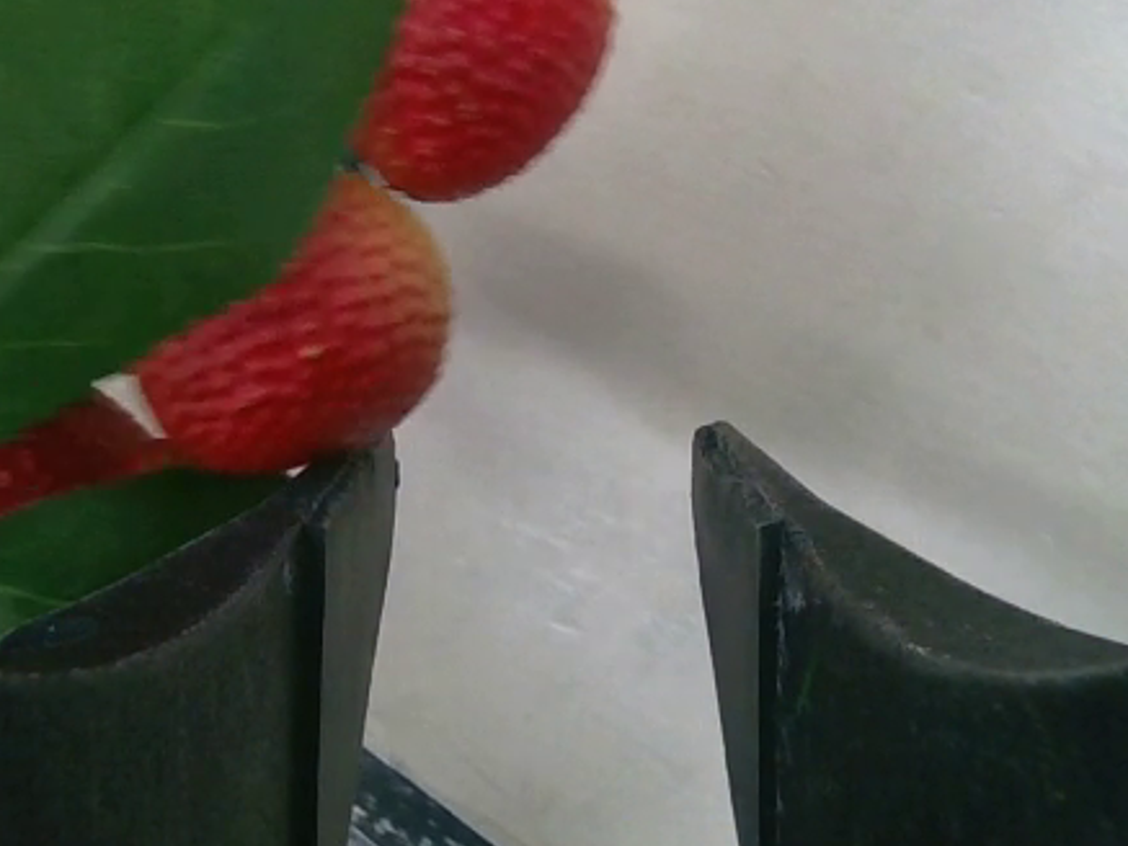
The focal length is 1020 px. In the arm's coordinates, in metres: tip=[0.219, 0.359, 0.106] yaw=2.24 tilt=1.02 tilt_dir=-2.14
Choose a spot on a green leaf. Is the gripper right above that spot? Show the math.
Green leaf: at (50, 132)
Where the gripper would land: (740, 424)
Error right in the picture ≈ -0.001 m
Error up in the picture ≈ 0.030 m
Picture right, in the arm's axes = (cos(yaw), sin(yaw)) = (cos(2.24), sin(2.24)) = (-0.620, 0.784)
Picture up, in the arm's axes = (-sin(yaw), cos(yaw)) = (-0.784, -0.620)
Move = error right × picture right + error up × picture up = -0.001 × (-0.620, 0.784) + 0.030 × (-0.784, -0.620) = (-0.023, -0.019) m
Target = tip + move = (0.219, 0.359) + (-0.023, -0.019) = (0.196, 0.340) m
Length of the move = √((-0.023)² + (-0.019)²) = 0.030 m
Lined up (within 0.02 m)? 0.030 ≥ 0.02, so no
